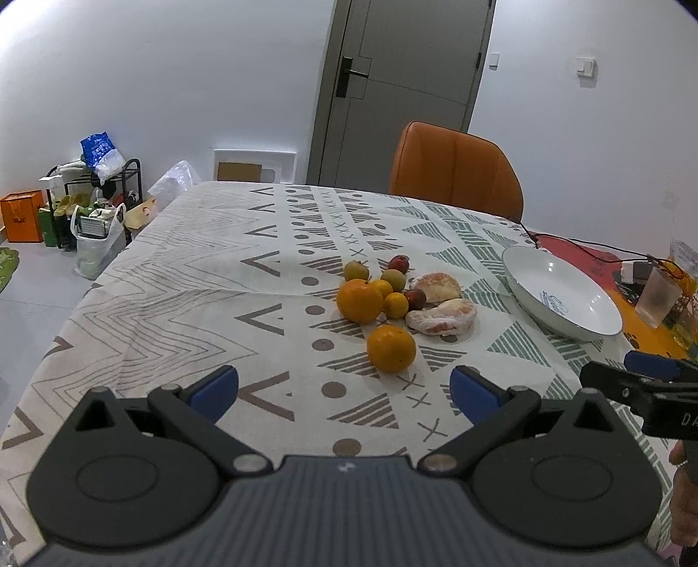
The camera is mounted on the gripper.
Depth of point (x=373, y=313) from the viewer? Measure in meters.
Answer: Roughly 0.293 meters from the viewpoint.
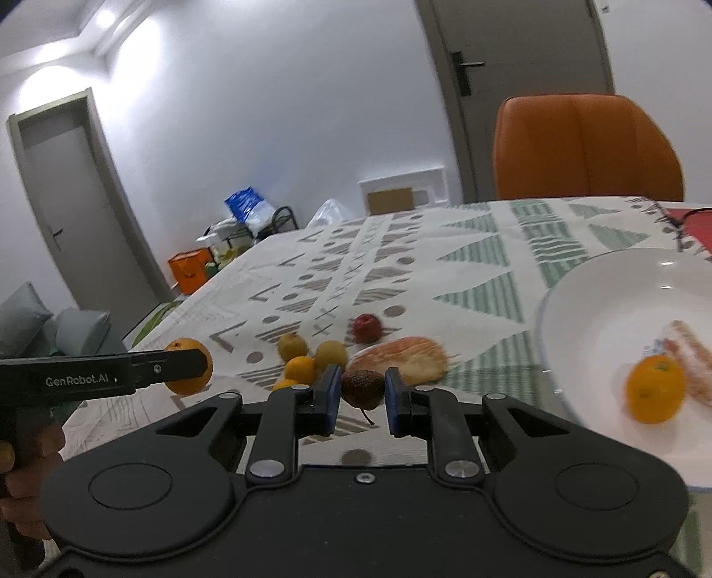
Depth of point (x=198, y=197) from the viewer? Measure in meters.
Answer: Roughly 2.108 meters from the viewpoint.
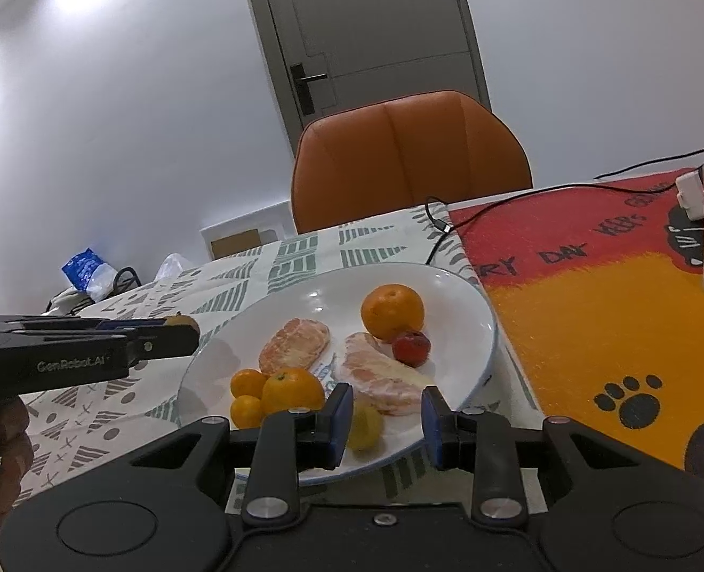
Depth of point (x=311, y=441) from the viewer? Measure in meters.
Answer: Roughly 0.093 meters from the viewpoint.
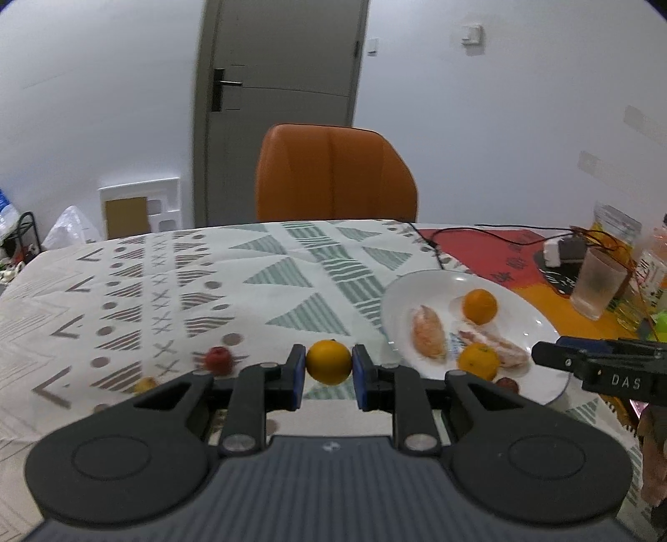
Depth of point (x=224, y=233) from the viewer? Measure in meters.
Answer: Roughly 0.454 meters from the viewpoint.
